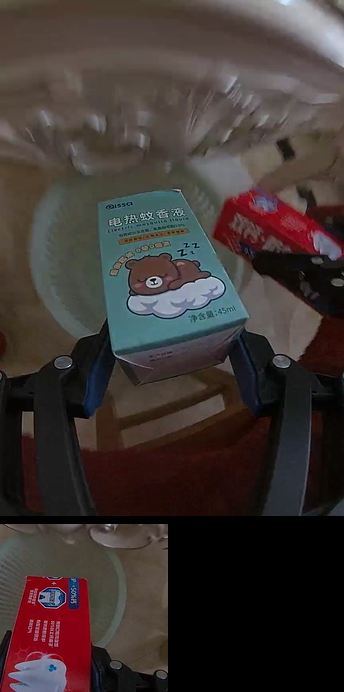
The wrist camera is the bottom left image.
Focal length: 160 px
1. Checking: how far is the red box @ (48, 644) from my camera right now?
I'd estimate 8.0 cm.
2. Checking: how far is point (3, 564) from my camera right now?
I'd estimate 26.0 cm.
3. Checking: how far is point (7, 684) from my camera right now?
I'd estimate 6.5 cm.
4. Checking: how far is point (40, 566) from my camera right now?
I'd estimate 31.9 cm.
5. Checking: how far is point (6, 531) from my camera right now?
I'd estimate 51.8 cm.
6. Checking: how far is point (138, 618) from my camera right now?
I'd estimate 44.4 cm.
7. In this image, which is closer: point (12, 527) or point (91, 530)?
Point (91, 530) is in front.
